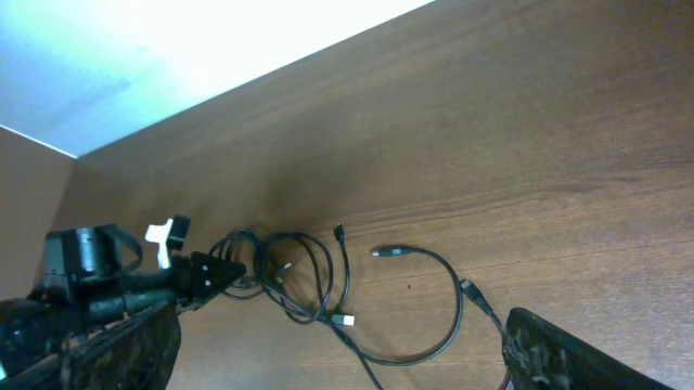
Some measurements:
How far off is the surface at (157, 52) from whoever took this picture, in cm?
72cm
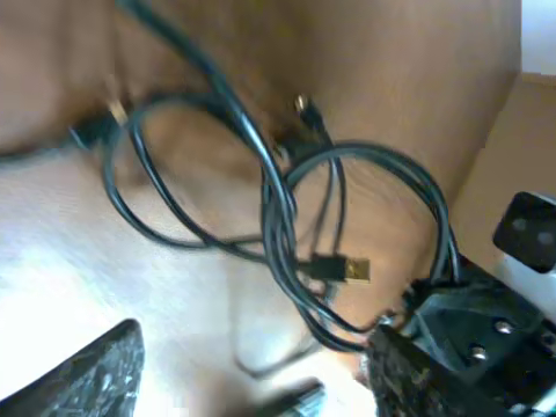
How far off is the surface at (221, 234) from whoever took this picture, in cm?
30cm
